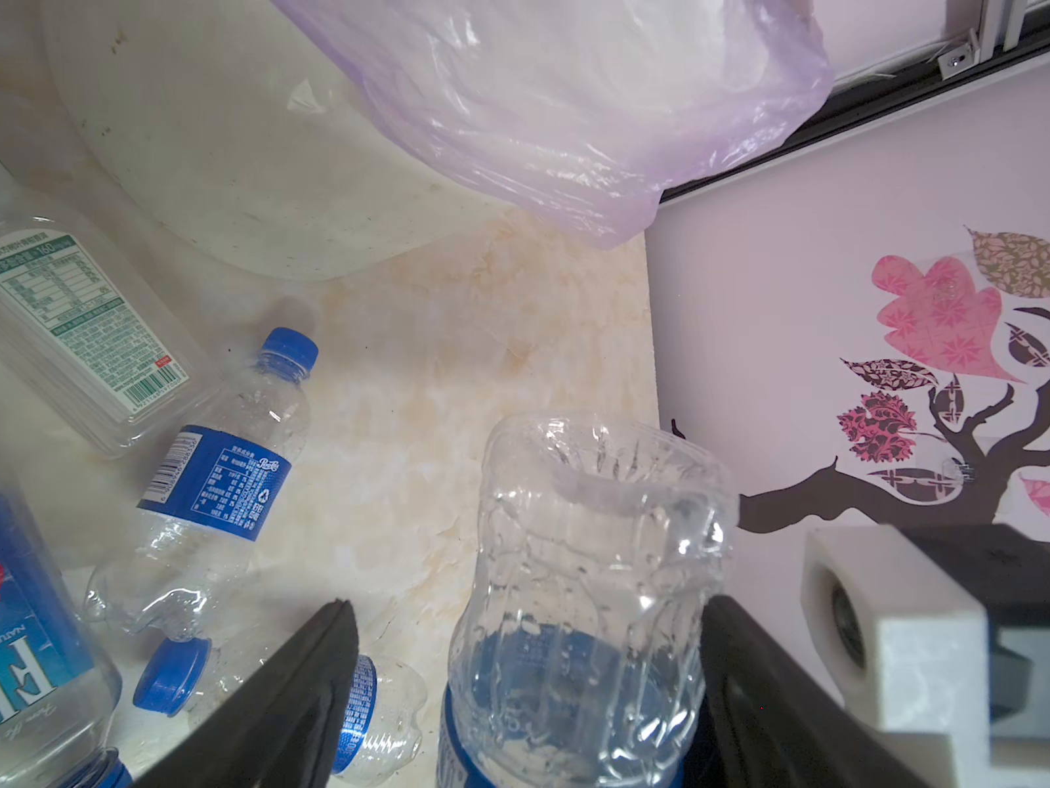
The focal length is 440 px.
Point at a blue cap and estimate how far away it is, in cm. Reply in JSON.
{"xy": [174, 668], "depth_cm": 21.5}
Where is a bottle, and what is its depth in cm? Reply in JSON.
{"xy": [205, 504], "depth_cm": 21.2}
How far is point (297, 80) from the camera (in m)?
0.131
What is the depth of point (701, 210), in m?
0.727
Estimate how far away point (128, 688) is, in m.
0.228
